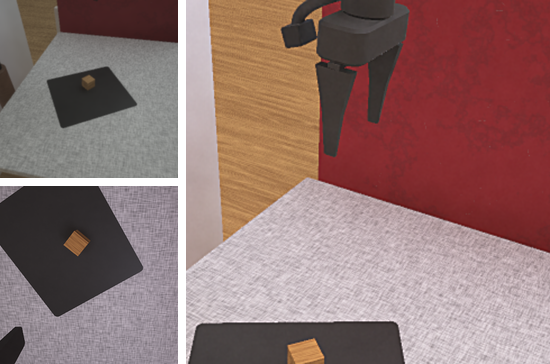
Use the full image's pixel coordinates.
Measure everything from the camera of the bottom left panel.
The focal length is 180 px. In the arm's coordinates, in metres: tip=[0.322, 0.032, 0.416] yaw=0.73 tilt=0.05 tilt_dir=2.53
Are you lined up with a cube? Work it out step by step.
Cube: at (76, 242)
Spot straight below the gripper: (110, 249)
Offset right in the image ≈ -0.068 m
Offset up in the image ≈ 0.020 m
Image right, in the arm's axes = (cos(yaw), sin(yaw)) = (cos(0.73), sin(0.73)) = (0.745, 0.667)
Image up, in the arm's axes = (-sin(yaw), cos(yaw)) = (-0.667, 0.745)
Move = offset right × image right + offset up × image up = -0.068 × (0.745, 0.667) + 0.020 × (-0.667, 0.745) = (-0.064, -0.030) m
New position = tip + move = (0.322, 0.032) + (-0.064, -0.030) = (0.258, 0.002) m
Length of the move = √((-0.064)² + (-0.030)²) = 0.071 m
Lined up (within 0.02 m)? 0.071 ≥ 0.02, so no
